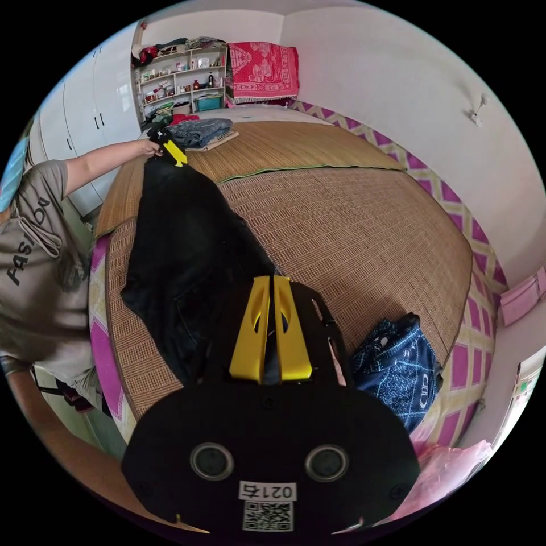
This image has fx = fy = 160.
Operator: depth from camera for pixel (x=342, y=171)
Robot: 92.6 centimetres
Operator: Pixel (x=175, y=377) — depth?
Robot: 33.1 centimetres
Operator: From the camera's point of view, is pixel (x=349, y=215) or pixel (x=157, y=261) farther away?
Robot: Pixel (x=349, y=215)
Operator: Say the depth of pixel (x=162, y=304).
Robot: 39.6 centimetres
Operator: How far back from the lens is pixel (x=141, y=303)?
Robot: 38.3 centimetres
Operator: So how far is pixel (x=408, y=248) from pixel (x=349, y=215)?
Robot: 37.3 centimetres
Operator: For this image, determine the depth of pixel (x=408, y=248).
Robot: 67.4 centimetres
